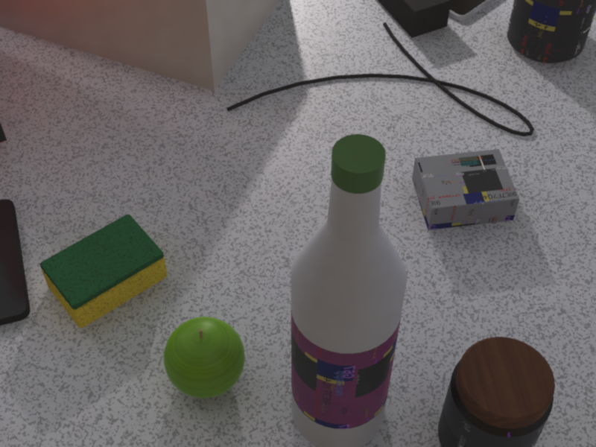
I need to know which is nearer the camera, the point at (498, 27) or the box located at (464, 189). Tell me briefly.

The box located at (464, 189) is in front.

Next: the jar located at (497, 396) or the sponge located at (104, 270), which is closer to the camera? Tell me briefly.

The jar is closest.

Find the real distance, not the image one, between the point at (459, 398) and the box located at (464, 189). (in metres) Tell me briefly.

It's about 0.254 metres.

At what distance from the camera does the point at (459, 398) appear, in metres? Tell me briefly.

Around 0.636 metres.

